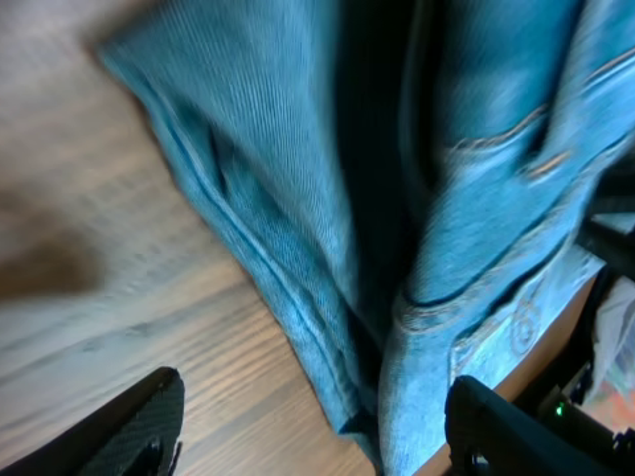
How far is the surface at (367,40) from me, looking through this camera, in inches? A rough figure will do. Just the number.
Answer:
4
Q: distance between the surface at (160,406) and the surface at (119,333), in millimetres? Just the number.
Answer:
35
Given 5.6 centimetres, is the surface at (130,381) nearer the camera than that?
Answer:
No.
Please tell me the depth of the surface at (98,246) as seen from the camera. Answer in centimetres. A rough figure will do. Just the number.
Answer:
10
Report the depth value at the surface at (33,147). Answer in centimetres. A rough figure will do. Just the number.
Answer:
8
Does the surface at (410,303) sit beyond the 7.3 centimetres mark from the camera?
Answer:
Yes.
